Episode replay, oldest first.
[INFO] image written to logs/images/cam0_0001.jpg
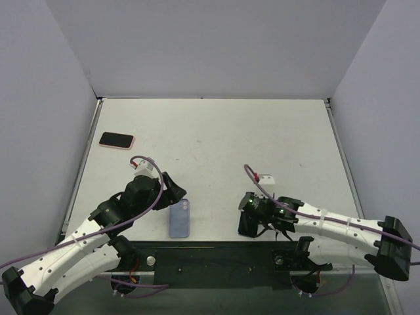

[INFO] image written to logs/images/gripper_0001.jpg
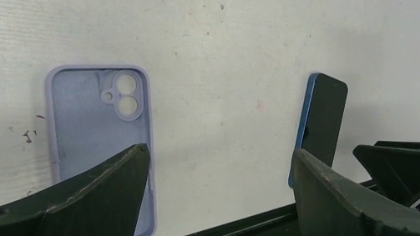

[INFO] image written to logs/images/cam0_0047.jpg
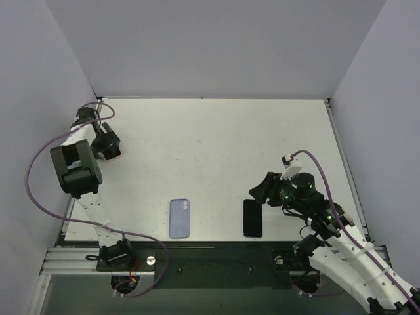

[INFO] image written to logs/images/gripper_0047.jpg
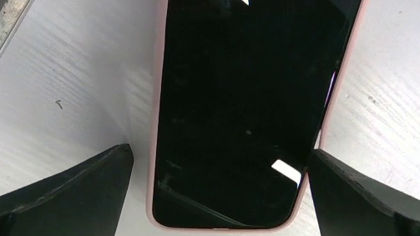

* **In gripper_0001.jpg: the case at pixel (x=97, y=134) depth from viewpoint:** 10 in.
